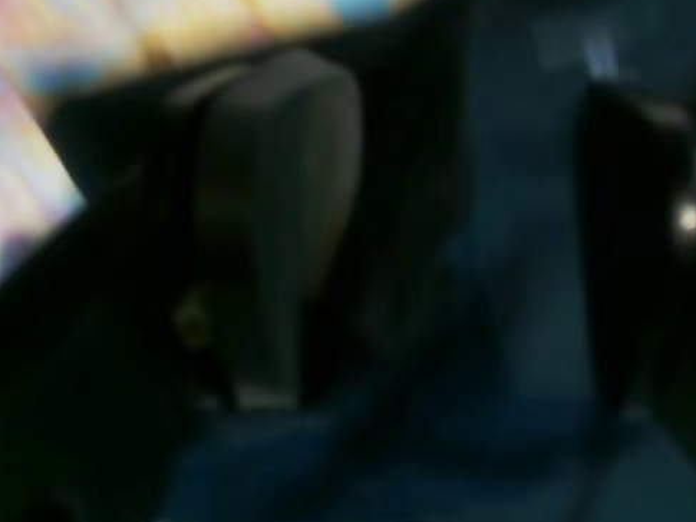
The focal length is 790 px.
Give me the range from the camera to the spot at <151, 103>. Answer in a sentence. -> Measured from the camera, the spot at <151, 103> is 20.6 centimetres away.
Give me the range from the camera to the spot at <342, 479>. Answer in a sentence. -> Measured from the camera, the spot at <342, 479> is 20.9 centimetres away.
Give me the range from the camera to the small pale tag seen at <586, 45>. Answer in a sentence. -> Measured from the camera, the small pale tag seen at <586, 45> is 19.6 centimetres away.
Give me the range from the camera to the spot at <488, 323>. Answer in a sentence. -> Measured from the camera, the spot at <488, 323> is 20.1 centimetres away.
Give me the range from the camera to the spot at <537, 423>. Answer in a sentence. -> Measured from the camera, the spot at <537, 423> is 20.5 centimetres away.
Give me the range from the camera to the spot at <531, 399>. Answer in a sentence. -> Measured from the camera, the spot at <531, 399> is 20.3 centimetres away.
